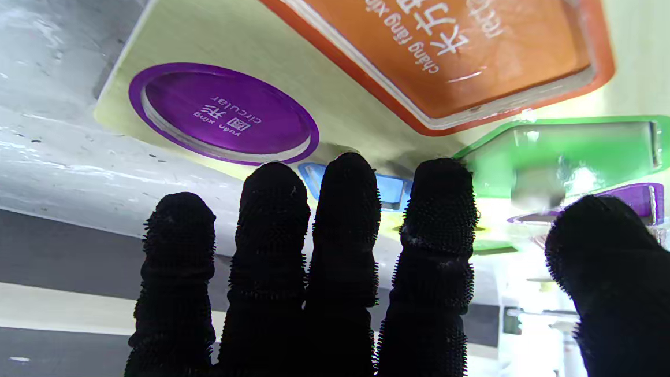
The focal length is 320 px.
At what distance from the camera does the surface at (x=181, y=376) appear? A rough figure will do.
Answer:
8 cm
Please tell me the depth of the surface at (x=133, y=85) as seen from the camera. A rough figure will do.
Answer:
7 cm
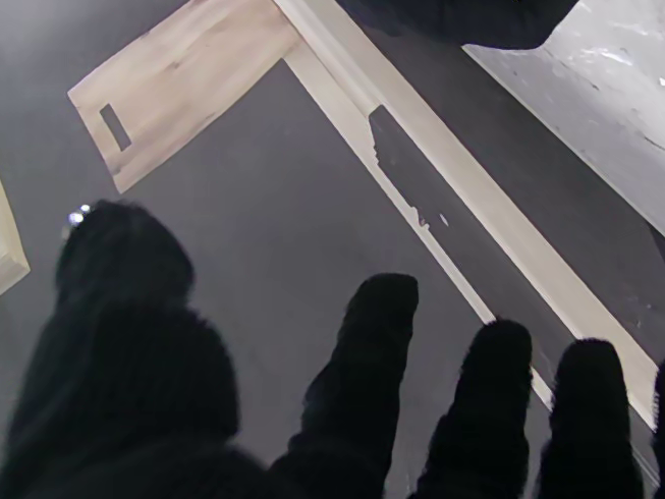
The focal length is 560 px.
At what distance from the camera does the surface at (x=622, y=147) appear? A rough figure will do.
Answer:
39 cm
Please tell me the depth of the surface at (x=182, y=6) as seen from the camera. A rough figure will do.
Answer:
74 cm
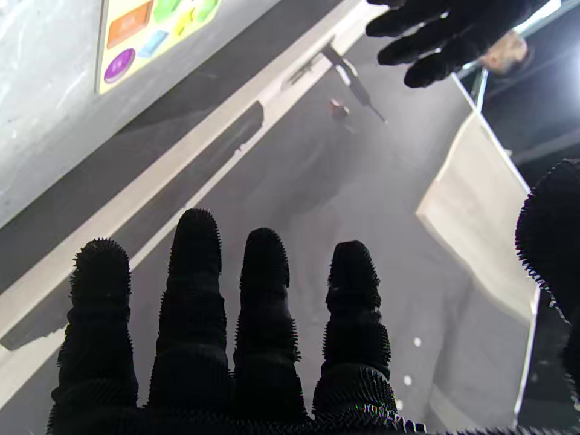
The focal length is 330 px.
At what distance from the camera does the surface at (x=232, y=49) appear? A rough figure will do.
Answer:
69 cm
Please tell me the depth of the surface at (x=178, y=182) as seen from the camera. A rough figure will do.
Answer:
56 cm
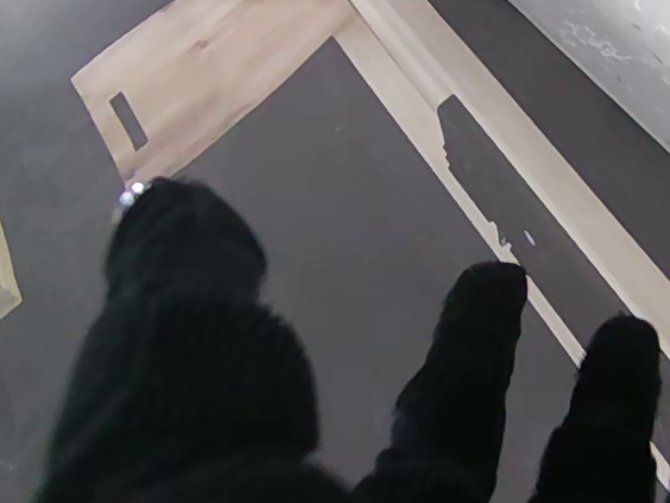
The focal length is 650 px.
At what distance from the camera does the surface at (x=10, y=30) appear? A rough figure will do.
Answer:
84 cm
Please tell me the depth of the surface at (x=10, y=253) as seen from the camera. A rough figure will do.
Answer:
72 cm
